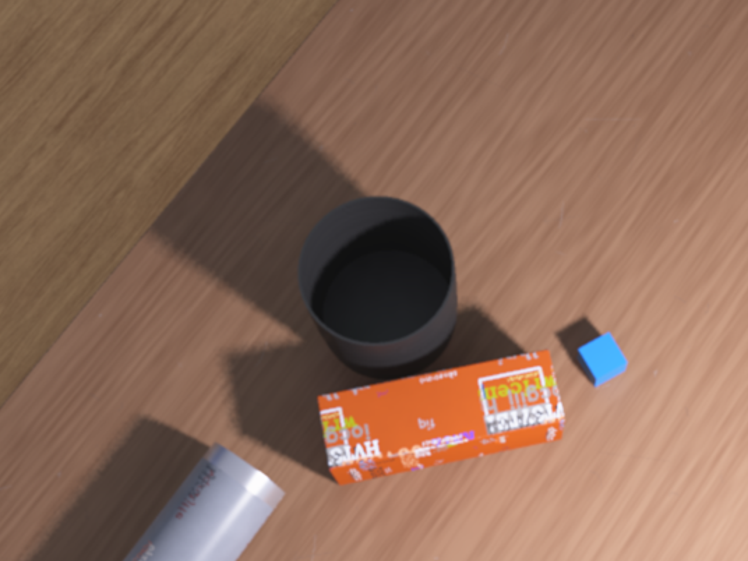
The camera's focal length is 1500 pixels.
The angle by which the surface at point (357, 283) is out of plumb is 90 deg.
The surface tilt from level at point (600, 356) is 0 deg.
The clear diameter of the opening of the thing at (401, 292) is 11 centimeters.
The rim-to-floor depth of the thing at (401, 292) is 12 centimeters.
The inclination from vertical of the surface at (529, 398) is 90 deg.
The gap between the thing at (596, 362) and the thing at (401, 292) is 10 centimeters.
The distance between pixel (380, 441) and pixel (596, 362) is 19 centimeters.
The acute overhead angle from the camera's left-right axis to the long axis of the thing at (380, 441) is 10 deg.
